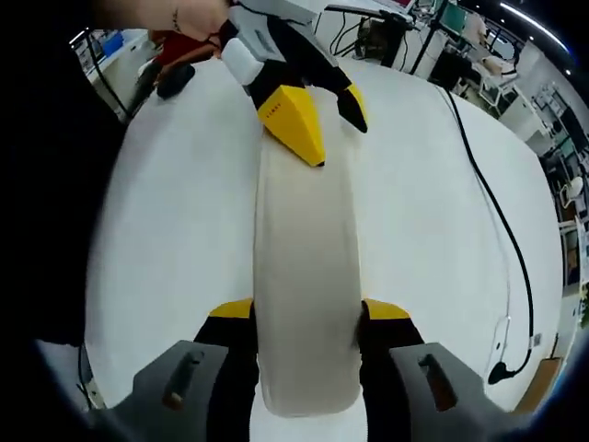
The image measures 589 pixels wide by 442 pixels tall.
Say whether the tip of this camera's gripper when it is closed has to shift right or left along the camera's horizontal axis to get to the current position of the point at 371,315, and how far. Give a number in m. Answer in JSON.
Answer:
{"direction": "right", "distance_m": 0.023}

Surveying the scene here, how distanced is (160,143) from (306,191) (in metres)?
0.22

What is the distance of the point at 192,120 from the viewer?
19.9 centimetres

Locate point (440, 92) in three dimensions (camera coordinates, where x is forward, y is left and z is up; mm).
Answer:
(263, -279, 253)

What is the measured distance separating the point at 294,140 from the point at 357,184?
8.7 centimetres

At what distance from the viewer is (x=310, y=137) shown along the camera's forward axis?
0.339ft

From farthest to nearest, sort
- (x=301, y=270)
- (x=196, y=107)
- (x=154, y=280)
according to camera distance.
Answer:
(x=196, y=107), (x=154, y=280), (x=301, y=270)

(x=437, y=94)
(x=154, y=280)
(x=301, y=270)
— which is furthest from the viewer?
(x=437, y=94)

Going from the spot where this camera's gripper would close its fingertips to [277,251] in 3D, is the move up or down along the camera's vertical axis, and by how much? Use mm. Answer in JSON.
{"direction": "up", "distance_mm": 38}

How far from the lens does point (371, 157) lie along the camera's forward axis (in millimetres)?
186

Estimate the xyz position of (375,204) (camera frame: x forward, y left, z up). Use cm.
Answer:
(16.7, -6.5, 1.0)

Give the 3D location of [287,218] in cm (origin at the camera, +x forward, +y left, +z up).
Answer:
(9.8, 0.8, -0.1)

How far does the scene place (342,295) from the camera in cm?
9.0

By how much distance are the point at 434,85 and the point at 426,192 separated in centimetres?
31.1

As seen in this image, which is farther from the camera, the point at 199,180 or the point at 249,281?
the point at 199,180

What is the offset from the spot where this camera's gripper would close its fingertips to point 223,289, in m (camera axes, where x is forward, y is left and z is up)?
(0.008, 0.075, -0.003)

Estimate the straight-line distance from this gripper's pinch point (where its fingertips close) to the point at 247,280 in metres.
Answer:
0.06

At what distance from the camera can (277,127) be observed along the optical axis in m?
0.11

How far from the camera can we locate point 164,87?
0.21 metres

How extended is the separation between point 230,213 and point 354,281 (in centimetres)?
11.5

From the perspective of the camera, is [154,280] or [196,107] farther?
[196,107]

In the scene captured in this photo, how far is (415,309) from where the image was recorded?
13.5 cm

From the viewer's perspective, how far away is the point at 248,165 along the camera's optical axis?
0.572 feet

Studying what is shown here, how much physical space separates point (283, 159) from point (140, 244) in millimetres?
169

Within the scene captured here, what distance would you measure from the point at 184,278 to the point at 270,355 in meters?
0.11

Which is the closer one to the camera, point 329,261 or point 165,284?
point 329,261

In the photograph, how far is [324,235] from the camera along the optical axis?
0.10m
